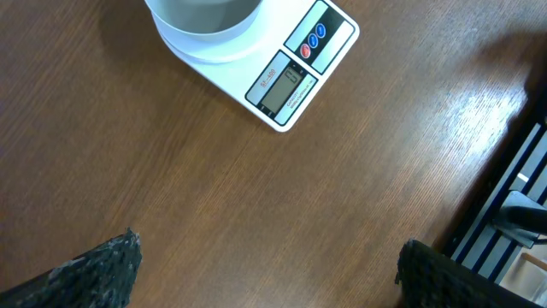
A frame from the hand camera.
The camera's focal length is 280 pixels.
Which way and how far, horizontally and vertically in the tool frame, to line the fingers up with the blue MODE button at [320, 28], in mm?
right 52 millimeters, up 62 millimeters
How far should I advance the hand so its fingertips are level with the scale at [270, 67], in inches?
about 9.8 inches
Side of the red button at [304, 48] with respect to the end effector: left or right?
right
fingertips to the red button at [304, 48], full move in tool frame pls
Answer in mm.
right 34 millimeters, up 42 millimeters, forward 260 millimeters
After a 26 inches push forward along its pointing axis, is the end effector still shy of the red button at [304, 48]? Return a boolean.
false
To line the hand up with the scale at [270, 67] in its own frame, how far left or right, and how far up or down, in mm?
left 4 millimeters, up 24 millimeters
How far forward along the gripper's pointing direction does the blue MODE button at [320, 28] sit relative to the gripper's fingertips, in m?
about 0.271 meters
